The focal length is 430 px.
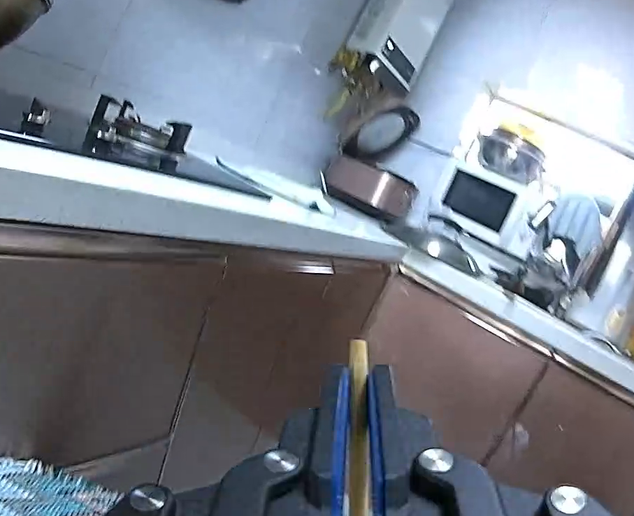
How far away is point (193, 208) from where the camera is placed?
460 millimetres

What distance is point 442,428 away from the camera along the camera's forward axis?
988 millimetres

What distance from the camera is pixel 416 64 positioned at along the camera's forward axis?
1.504 m

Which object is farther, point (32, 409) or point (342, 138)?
point (342, 138)

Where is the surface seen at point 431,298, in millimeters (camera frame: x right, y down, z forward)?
(280, 100, 1025)

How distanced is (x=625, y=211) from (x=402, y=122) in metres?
0.875

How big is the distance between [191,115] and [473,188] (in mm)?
1015

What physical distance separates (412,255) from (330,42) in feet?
2.564

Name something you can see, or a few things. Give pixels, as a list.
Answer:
- thin chopstick (359,492)

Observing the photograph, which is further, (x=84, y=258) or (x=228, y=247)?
(x=228, y=247)

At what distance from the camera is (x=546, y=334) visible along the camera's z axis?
0.872 metres

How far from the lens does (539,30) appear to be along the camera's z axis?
1.405m

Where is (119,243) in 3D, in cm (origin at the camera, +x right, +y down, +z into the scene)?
(-20.2, -1.5, 40.6)

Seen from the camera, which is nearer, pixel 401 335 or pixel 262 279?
pixel 262 279

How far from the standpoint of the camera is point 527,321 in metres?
0.899

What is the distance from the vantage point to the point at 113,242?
0.398 meters

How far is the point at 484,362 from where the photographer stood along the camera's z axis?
3.106 feet

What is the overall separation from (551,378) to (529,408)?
0.299 ft
